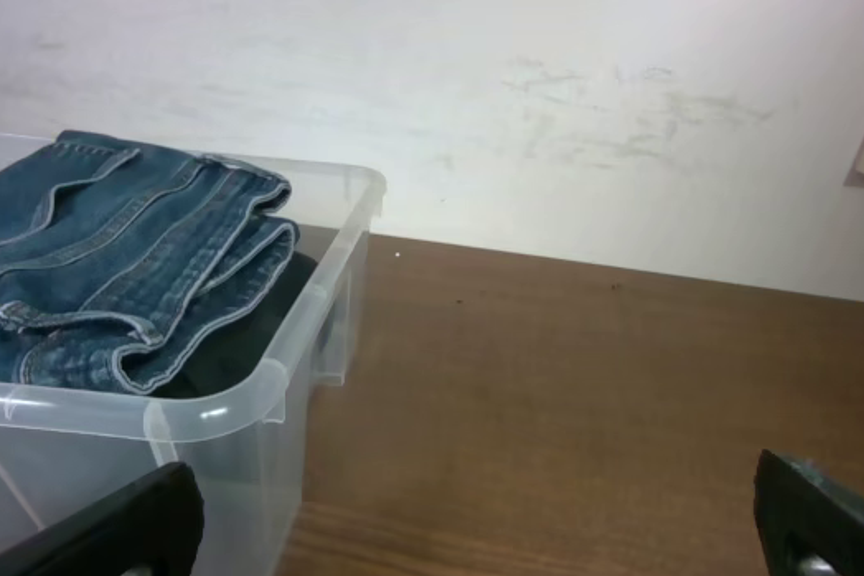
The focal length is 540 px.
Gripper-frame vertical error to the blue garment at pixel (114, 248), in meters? Down by 0.022 meters.
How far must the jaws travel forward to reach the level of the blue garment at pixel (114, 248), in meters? 0.190 meters.
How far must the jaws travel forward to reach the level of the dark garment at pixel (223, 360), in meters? 0.145 meters.
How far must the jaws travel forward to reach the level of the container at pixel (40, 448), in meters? 0.071 meters.
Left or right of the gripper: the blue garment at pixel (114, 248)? Left.
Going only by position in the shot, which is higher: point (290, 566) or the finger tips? The finger tips.
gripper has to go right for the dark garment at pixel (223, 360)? Nope.
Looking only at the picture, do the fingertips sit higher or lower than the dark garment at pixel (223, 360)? Lower.
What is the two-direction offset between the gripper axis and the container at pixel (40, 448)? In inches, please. Left by 5.6 inches and down by 2.1 inches.
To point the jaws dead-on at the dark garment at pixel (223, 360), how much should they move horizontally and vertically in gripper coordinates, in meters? Left by 0.111 meters and down by 0.063 meters.
